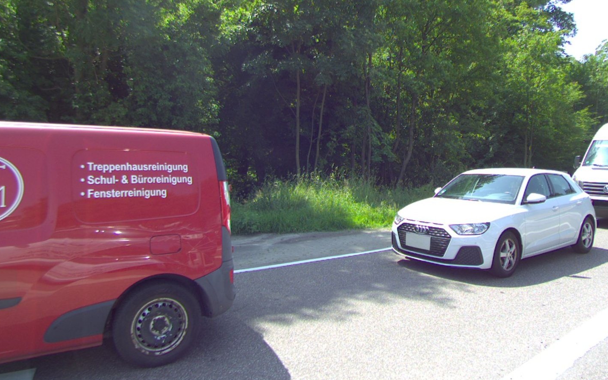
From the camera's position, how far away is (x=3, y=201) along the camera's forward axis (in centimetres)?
281

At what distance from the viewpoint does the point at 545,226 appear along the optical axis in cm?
616

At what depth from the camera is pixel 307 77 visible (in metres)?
17.0

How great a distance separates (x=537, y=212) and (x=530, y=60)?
28.5 m

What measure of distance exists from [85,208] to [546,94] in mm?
32471

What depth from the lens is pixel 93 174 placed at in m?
3.05

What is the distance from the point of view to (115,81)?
13772mm

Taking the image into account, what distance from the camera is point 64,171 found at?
9.75 feet

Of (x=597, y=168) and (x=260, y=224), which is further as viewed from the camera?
(x=597, y=168)

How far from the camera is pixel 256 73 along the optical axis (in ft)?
55.1

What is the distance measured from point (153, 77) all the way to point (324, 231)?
620 centimetres

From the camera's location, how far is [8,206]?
2.81m

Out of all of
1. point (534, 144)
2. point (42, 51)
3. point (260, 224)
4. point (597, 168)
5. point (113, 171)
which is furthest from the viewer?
point (534, 144)

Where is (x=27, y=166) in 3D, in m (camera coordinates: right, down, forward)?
(-1.85, -0.16, 2.90)

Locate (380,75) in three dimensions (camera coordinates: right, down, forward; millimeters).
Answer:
(2528, -3638, 13706)

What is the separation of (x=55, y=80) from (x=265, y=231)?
7.25 meters

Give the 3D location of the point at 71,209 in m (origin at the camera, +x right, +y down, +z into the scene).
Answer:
(-1.59, 0.13, 2.96)

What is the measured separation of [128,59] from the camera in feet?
36.7

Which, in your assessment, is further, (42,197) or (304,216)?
(304,216)

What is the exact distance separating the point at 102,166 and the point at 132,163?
20 centimetres

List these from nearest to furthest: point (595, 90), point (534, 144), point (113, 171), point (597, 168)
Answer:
point (113, 171) < point (597, 168) < point (534, 144) < point (595, 90)

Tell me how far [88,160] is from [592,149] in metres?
12.1
